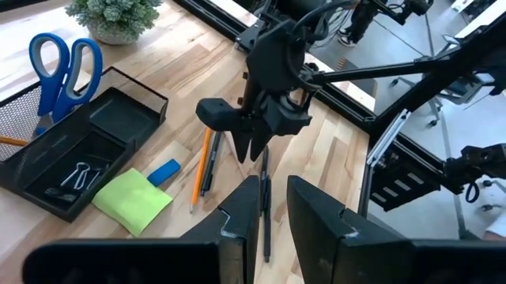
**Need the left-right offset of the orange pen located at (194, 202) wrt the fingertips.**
10.1 centimeters to the left

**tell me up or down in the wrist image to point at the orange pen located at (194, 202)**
down

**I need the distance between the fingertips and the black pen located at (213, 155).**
approximately 33.5 centimeters

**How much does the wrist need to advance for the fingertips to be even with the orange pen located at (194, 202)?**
approximately 22.9 centimeters

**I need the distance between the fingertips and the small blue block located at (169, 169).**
approximately 31.2 centimeters

